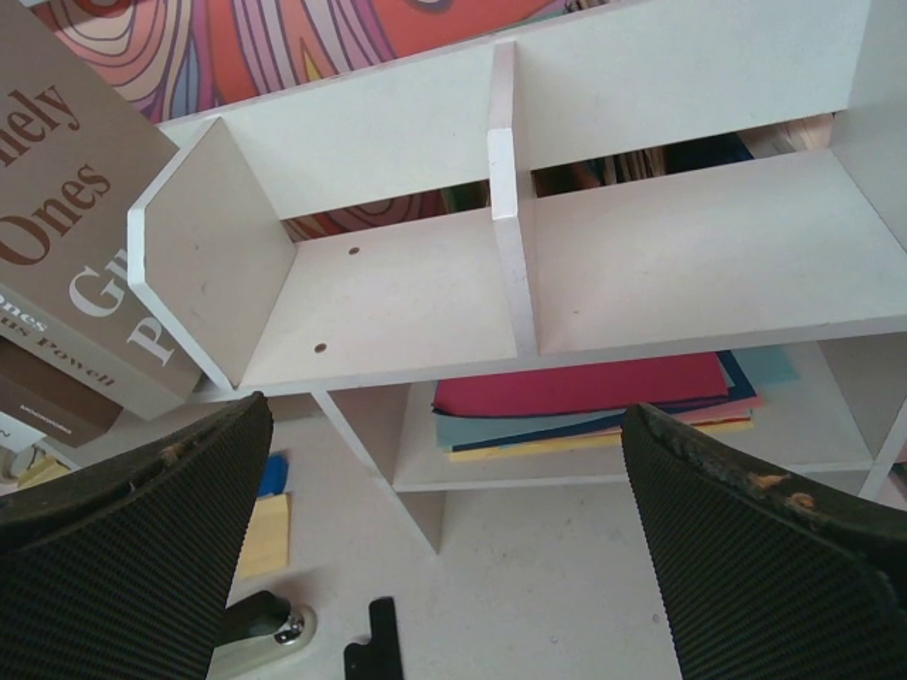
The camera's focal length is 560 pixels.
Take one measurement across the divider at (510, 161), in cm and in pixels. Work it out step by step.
Real size ≈ 17.0 cm
Endpoints: (503, 42), (522, 354)
Apparent size = √((522 - 503)² + (354 - 42)²) = 313 px
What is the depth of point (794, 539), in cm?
7.6
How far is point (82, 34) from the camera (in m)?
0.579
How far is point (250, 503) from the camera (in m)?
0.135
